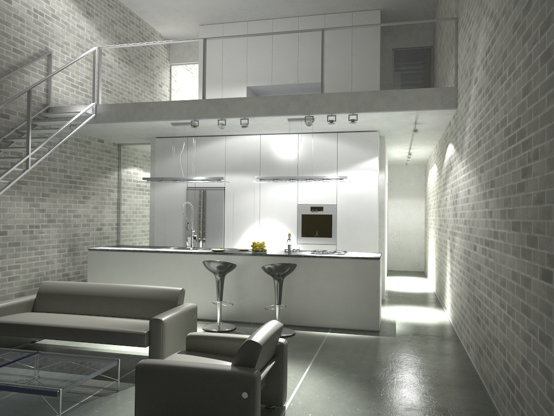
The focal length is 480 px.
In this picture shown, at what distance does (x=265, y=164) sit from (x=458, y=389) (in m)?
5.37

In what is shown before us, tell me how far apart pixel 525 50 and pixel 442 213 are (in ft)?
18.5

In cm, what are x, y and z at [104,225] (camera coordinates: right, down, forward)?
(-348, 34, 967)

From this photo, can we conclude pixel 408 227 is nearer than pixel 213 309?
No

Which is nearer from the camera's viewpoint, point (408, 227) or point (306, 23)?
point (306, 23)

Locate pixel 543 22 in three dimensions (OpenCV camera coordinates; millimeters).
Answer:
(1519, -1057, 2736)

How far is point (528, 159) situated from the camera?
3.02 meters

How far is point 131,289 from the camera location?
17.6ft

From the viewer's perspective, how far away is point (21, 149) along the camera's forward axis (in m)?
6.82

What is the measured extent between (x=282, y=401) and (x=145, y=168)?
724 cm

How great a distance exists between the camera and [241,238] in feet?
28.8

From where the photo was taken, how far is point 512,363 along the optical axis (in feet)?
11.1

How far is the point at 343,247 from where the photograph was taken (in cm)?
834

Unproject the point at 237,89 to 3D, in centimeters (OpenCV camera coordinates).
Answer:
(-92, -275, 1110)

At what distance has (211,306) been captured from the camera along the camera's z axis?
6887mm

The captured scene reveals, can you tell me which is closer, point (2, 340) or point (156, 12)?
point (2, 340)

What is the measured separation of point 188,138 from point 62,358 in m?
5.59

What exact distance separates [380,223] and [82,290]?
17.6 feet

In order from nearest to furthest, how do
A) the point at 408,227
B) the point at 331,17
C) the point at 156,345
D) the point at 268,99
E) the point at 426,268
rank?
the point at 156,345 → the point at 268,99 → the point at 331,17 → the point at 426,268 → the point at 408,227

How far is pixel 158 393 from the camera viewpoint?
10.2 ft

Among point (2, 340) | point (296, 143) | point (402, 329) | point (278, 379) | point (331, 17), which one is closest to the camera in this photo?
point (278, 379)

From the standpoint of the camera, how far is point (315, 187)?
8481 millimetres

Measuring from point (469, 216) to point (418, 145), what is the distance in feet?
15.7
